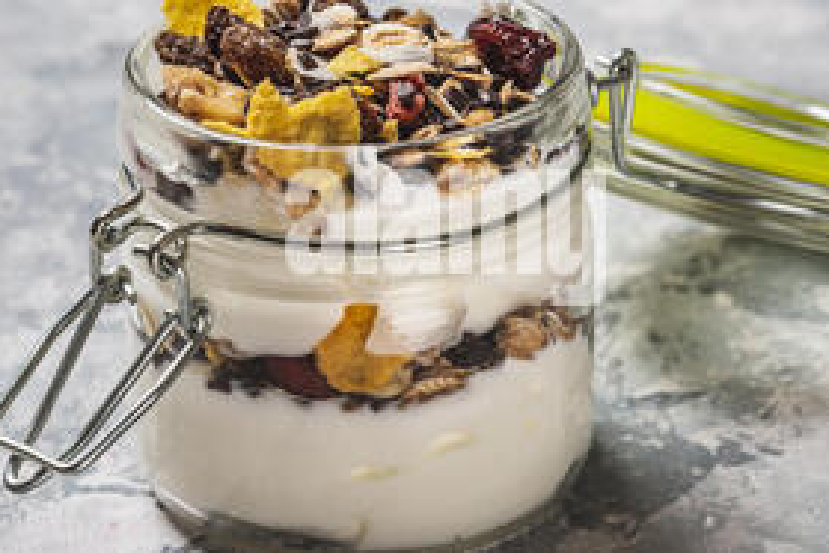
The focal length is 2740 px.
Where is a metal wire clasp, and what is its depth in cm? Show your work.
Position in the image: (81, 328)
Edge pixels: (22, 492), (176, 230)
Apparent span = √((176 − 22)² + (492 − 230)²) = 304 px
Actual span ≈ 5.3 cm
Distance from the camera = focal length × actual span ÷ apparent span = 2740 × 5.3 ÷ 304 = 47.8 cm
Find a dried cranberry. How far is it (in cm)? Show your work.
Position in the image: (512, 49)
Edge pixels: (470, 25), (542, 69)
Apparent span = √((542 − 470)² + (69 − 25)²) = 84 px
Actual span ≈ 1.5 cm
Distance from the camera = focal length × actual span ÷ apparent span = 2740 × 1.5 ÷ 84 = 48.9 cm
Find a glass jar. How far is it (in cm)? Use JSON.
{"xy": [405, 289], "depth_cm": 46.0}
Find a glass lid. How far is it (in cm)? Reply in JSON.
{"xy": [762, 162], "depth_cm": 55.7}
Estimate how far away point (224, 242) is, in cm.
46.3
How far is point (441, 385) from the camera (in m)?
0.47
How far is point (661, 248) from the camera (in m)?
0.59
